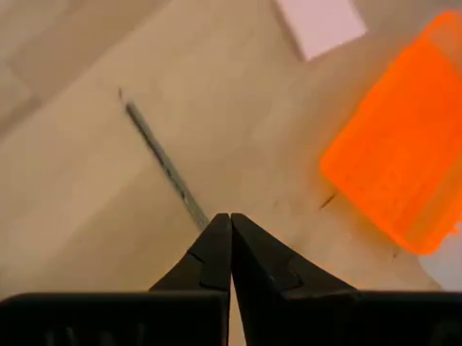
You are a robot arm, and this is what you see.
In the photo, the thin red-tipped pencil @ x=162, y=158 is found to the left of the gripper.
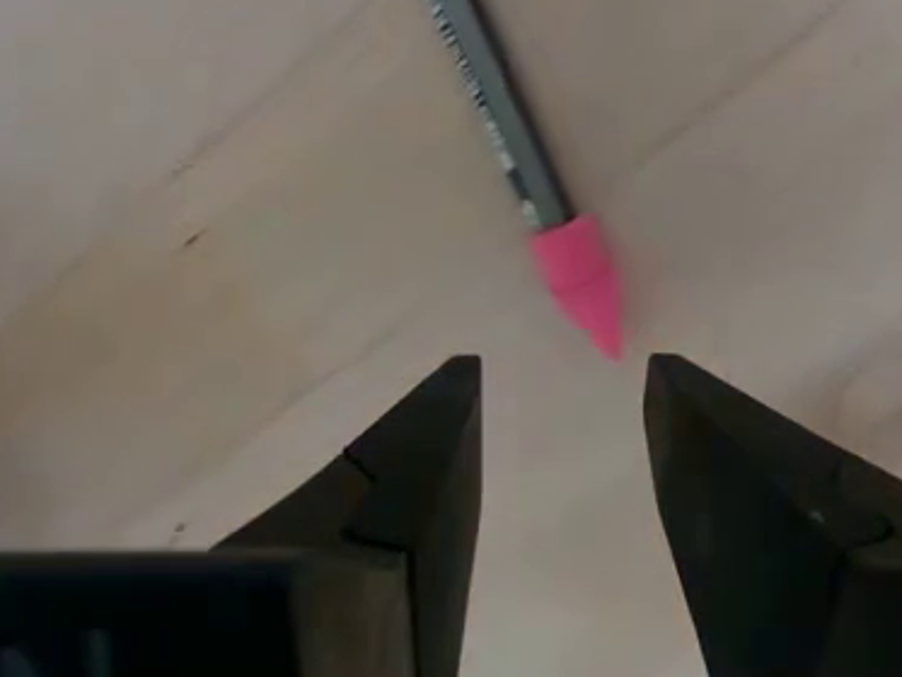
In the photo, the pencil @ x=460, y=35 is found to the left of the gripper.
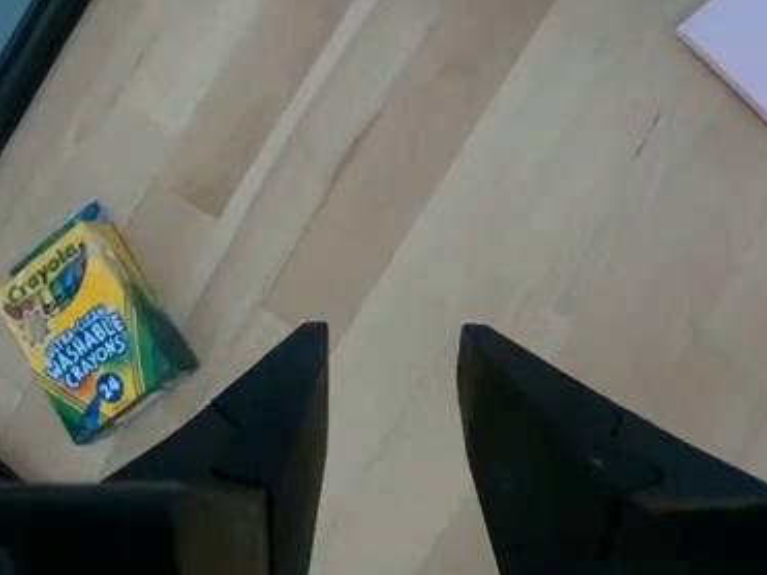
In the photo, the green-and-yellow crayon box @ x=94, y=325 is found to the left of the gripper.
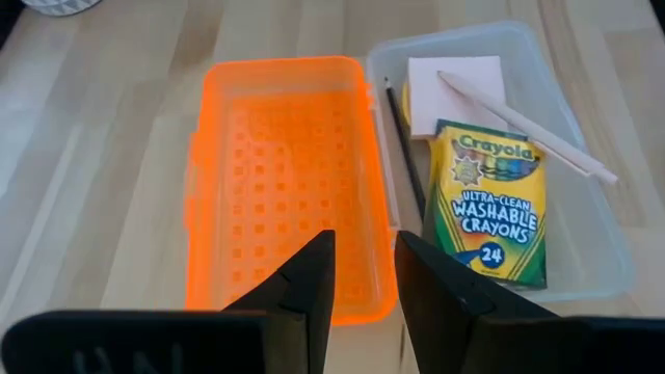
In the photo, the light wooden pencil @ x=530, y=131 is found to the right of the gripper.
